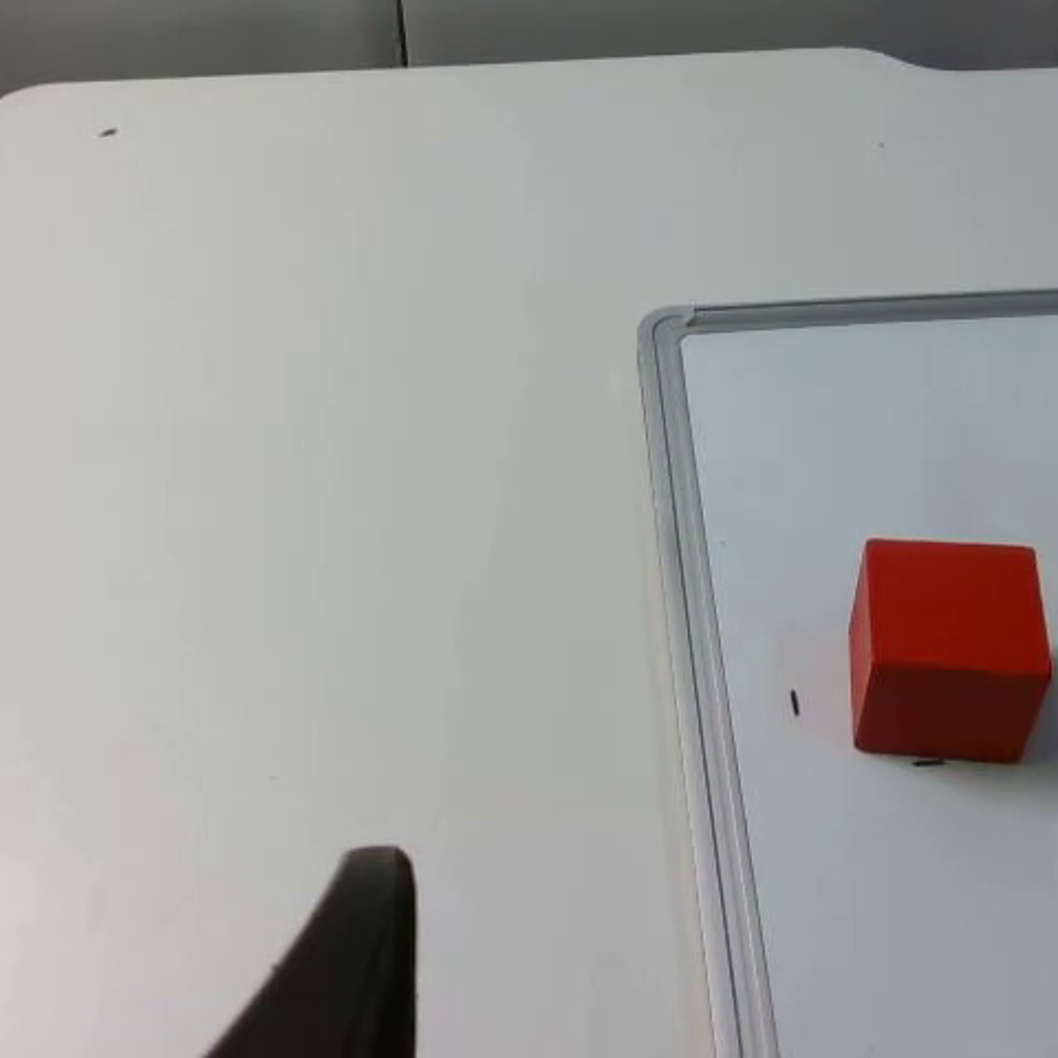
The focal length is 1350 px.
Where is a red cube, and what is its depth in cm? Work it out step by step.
Pixel: (948, 638)
Edges: (945, 757), (955, 545)
Span in the image = √((955 - 945)² + (757 - 545)²) = 212 px
Real span ≈ 6.6 cm
Depth = focal length · real span / span in the image = 1350 · 6.6 / 212 = 42.0 cm
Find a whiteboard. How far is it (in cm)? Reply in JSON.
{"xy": [957, 909], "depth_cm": 39.6}
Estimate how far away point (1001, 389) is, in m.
0.540
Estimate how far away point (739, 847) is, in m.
0.415
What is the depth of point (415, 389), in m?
0.568
